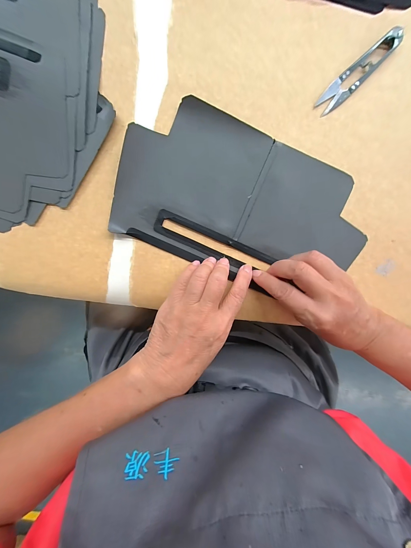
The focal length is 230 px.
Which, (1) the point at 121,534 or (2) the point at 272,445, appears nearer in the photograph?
(1) the point at 121,534

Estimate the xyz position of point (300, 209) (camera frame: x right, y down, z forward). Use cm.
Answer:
(11.1, -7.5, 26.9)

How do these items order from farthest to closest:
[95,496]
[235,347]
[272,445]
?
[235,347] > [272,445] > [95,496]

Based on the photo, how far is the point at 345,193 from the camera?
0.885ft

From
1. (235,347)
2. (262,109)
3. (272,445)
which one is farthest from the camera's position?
(235,347)

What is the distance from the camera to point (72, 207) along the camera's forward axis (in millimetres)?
268

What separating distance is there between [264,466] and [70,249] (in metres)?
0.284

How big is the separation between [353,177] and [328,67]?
0.119 meters

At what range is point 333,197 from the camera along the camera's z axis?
269 millimetres

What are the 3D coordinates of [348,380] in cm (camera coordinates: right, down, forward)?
(70.5, 52.4, 113.7)

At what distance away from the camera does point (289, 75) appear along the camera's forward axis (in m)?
0.250

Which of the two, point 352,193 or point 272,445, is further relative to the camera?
point 352,193

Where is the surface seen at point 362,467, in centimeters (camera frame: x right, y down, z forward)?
(11.1, 13.6, 16.3)

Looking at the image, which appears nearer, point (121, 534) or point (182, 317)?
point (121, 534)

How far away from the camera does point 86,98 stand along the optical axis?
0.248 metres

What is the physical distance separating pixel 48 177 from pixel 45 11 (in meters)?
0.157

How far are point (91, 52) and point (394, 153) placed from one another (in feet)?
1.144

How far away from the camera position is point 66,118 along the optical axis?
0.812ft

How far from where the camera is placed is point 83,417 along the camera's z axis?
211 mm

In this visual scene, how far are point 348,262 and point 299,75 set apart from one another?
0.709 ft

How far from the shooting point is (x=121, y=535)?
13.7 centimetres

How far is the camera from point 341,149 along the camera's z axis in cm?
26.3

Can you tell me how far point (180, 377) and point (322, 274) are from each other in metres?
0.173
